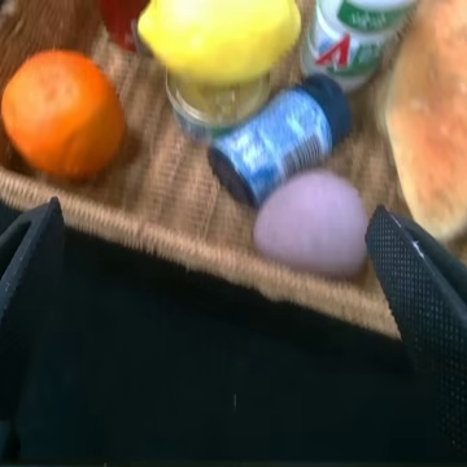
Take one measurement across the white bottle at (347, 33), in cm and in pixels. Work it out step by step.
True size ≈ 4.4 cm
Edges: (313, 20), (384, 47)
Size in the image = √((384 - 313)² + (47 - 20)²) = 76 px
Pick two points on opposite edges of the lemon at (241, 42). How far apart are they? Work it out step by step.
True size ≈ 8.0 cm
Edges: (145, 42), (295, 42)
Size in the image = 295 - 145 = 150 px
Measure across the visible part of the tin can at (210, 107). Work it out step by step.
True size ≈ 5.5 cm
Edges: (172, 107), (259, 108)
Size in the image = √((259 - 172)² + (108 - 107)²) = 87 px
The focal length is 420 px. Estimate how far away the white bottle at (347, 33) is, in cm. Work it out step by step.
Depth = focal length × true size / size in the image = 420 × 4.4 / 76 = 24.3 cm
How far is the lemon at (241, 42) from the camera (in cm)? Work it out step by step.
Depth = focal length × true size / size in the image = 420 × 8.0 / 150 = 22.4 cm
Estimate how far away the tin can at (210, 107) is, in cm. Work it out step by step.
Depth = focal length × true size / size in the image = 420 × 5.5 / 87 = 26.6 cm
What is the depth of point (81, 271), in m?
0.29
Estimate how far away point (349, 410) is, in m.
0.26
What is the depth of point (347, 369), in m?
0.27
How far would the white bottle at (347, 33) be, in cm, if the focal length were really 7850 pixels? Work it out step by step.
Depth = focal length × true size / size in the image = 7850 × 4.4 / 76 = 454.5 cm
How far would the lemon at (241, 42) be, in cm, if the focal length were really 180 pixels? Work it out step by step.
Depth = focal length × true size / size in the image = 180 × 8.0 / 150 = 9.6 cm
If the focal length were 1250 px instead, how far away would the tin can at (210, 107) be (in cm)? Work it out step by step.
Depth = focal length × true size / size in the image = 1250 × 5.5 / 87 = 79.0 cm
